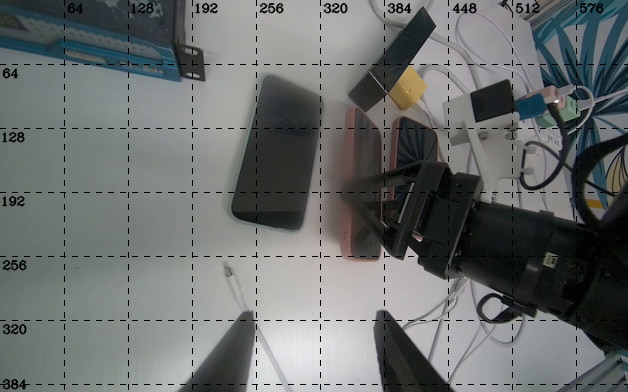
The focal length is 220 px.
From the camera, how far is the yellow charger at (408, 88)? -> Approximately 28.4 cm.
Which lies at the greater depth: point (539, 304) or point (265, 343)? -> Point (265, 343).
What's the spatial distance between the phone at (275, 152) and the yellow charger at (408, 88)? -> Approximately 19.5 cm.
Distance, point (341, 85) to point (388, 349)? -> Approximately 26.9 cm.
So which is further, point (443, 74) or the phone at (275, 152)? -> Point (443, 74).
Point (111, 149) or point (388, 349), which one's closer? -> Point (388, 349).
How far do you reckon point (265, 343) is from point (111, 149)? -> Approximately 19.8 cm.
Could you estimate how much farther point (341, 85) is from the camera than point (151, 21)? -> Approximately 11.8 cm.
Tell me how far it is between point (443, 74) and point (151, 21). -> Approximately 40.1 cm.
